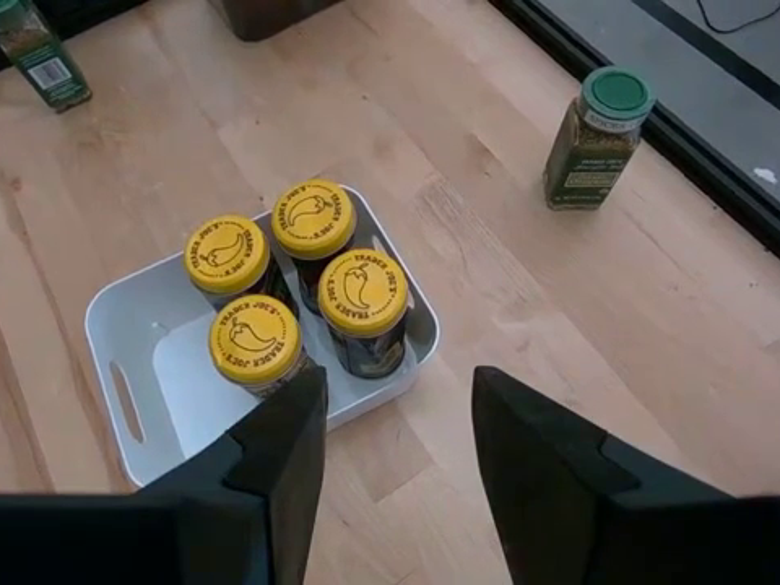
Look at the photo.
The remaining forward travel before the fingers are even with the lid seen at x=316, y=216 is 8.2in.
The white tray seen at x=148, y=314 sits 12.2in from the gripper's fingertips.
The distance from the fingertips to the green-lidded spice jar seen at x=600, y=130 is 11.8in.
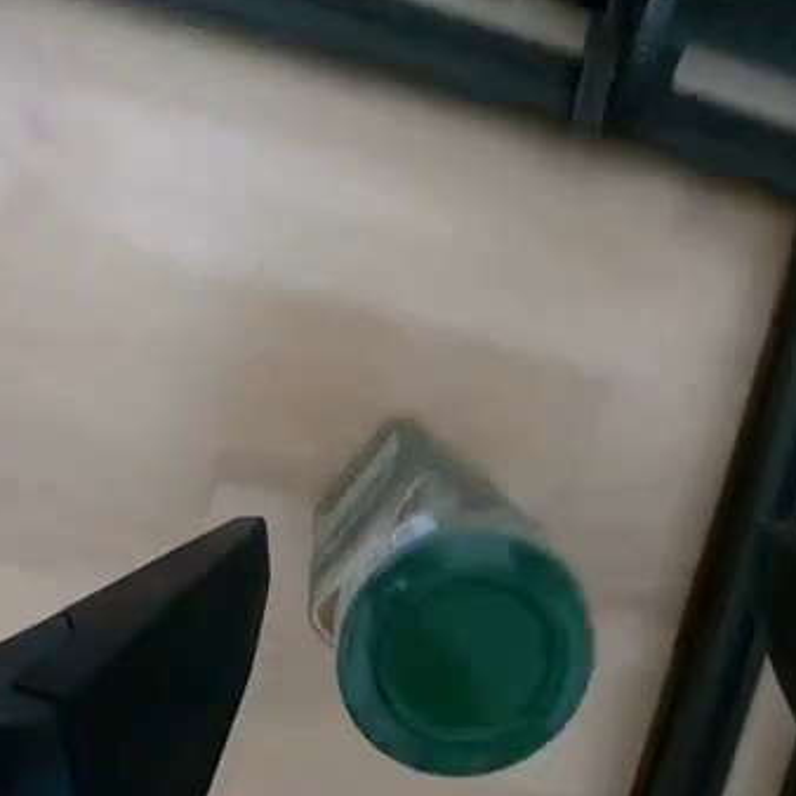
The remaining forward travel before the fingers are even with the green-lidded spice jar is 0.5in.
